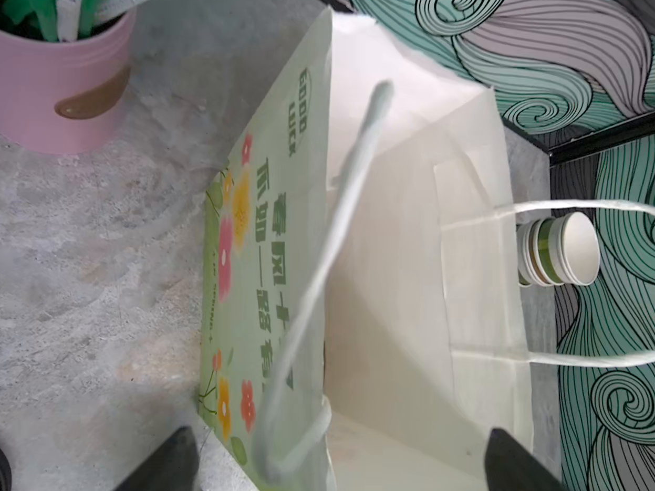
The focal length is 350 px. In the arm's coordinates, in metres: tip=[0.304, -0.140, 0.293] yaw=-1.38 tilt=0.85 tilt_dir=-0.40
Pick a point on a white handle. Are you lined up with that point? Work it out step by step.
White handle: at (483, 353)
Going straight down, the gripper lands at: (170, 359)
Error right in the picture ≈ 0.147 m
Error up in the picture ≈ 0.011 m
Picture right, in the arm's axes = (cos(yaw), sin(yaw)) = (cos(-1.38), sin(-1.38)) = (0.190, -0.982)
Picture up, in the arm's axes = (-sin(yaw), cos(yaw)) = (0.982, 0.190)
Move = error right * picture right + error up * picture up = 0.147 * (0.190, -0.982) + 0.011 * (0.982, 0.190) = (0.039, -0.142) m
New position = tip + move = (0.304, -0.140) + (0.039, -0.142) = (0.343, -0.282) m
Length of the move = sqrt(0.039^2 + (-0.142)^2) = 0.147 m
Lined up (within 0.02 m)? 0.147 >= 0.02, so no
